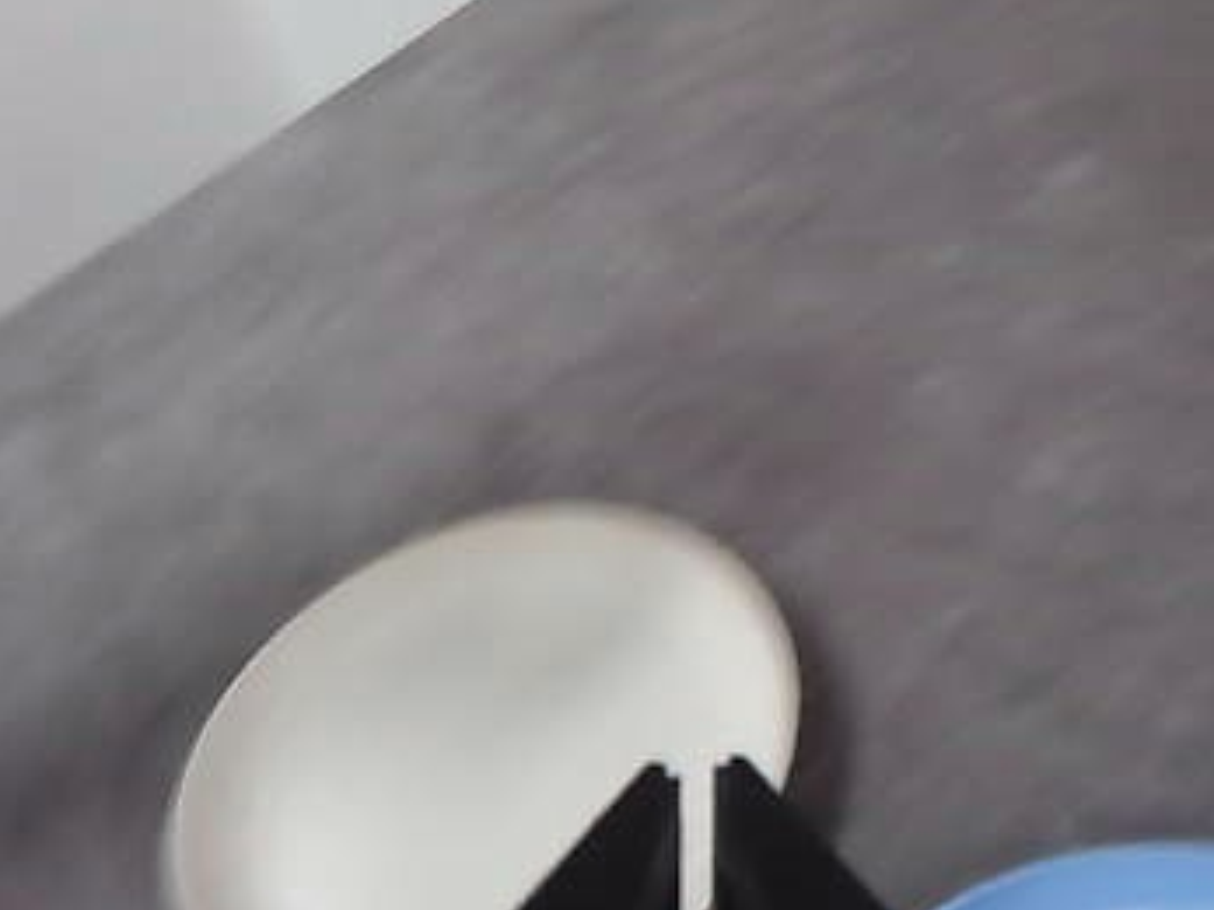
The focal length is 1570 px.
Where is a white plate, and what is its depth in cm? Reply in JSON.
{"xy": [418, 747], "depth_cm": 51.9}
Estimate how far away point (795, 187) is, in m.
0.704
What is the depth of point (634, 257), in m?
0.693
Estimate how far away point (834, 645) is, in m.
0.512
